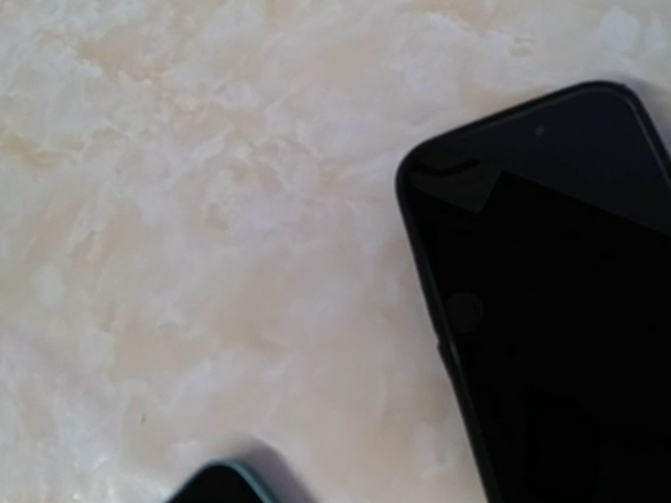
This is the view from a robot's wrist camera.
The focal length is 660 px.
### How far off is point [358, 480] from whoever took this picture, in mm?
approx. 181 mm

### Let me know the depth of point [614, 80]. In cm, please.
approx. 19.0 cm

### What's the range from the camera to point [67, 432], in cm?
approx. 21.6 cm

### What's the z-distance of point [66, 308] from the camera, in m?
approx. 0.232 m

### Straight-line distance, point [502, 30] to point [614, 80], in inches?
approx. 1.6 in

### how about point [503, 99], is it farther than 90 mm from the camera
yep

